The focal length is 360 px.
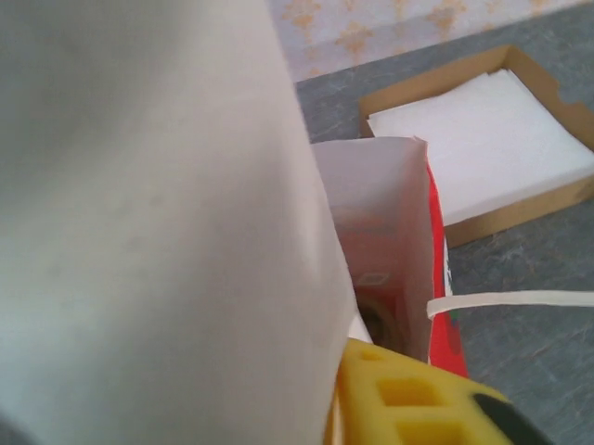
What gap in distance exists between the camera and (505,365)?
1.095 feet

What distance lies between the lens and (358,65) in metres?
0.59

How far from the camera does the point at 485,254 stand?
15.36 inches

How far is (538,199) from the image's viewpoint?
0.36 meters

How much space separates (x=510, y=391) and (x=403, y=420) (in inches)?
13.35

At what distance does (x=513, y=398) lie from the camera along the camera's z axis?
32.0 cm

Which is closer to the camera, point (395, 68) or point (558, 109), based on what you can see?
point (558, 109)

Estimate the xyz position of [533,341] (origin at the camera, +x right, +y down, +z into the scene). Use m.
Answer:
(0.219, 0.115, 0.339)

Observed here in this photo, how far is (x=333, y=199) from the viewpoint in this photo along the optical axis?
0.633 ft

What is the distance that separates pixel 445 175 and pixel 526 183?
3.36 inches

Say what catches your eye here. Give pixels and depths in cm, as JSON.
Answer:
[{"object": "open box", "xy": [520, 211], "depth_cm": 37.4}]

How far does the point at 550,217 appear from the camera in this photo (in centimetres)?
39.5

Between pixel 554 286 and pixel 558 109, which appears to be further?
pixel 558 109

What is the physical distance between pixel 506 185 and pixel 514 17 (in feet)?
1.13

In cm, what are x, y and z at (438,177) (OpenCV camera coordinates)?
(16.2, -4.9, 42.7)

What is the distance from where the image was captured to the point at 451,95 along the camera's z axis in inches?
19.10

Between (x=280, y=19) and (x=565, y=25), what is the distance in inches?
16.74

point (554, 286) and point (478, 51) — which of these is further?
point (478, 51)
